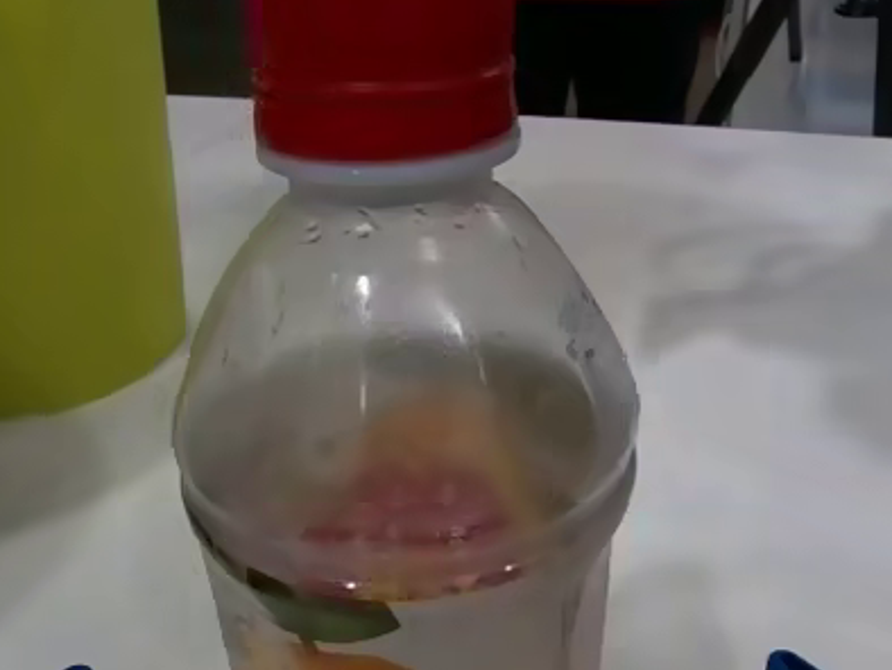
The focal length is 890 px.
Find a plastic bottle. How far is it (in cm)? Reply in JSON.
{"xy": [408, 467], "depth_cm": 10.8}
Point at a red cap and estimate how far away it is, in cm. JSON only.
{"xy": [342, 39], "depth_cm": 9.3}
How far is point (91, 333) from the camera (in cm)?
40.4
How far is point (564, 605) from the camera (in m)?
0.123
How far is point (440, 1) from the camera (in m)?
0.092
